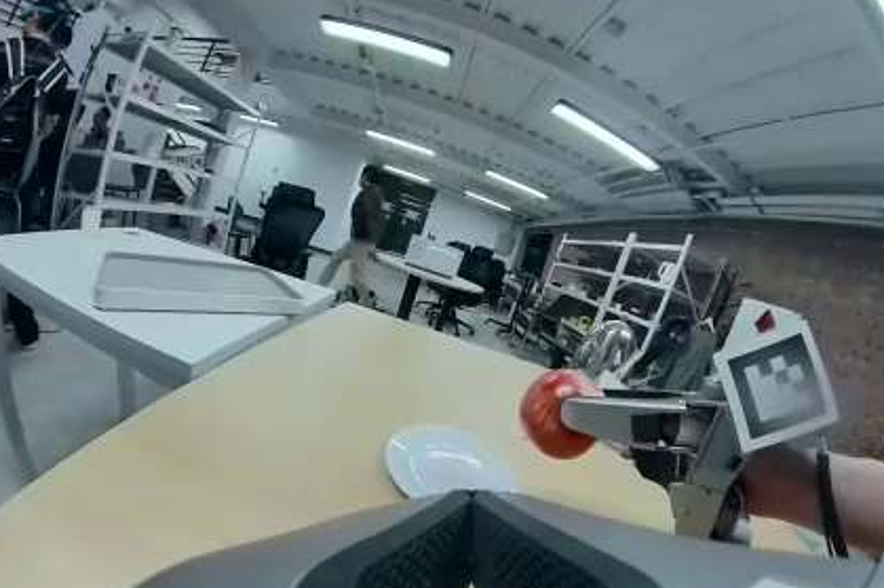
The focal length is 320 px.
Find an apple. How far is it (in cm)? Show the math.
Position in the image: (555, 414)
Edge pixels: (553, 458), (565, 368)
Span in the image = sqrt((565 - 553)**2 + (458 - 368)**2) = 91 px
Physical span ~ 7.9 cm
Depth = focal length * physical span / span in the image = 320 * 7.9 / 91 = 27.8 cm
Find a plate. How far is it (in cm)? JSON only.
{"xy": [444, 460], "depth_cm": 34.4}
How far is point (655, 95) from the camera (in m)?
2.04
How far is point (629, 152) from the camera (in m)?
2.54
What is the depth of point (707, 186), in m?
2.76
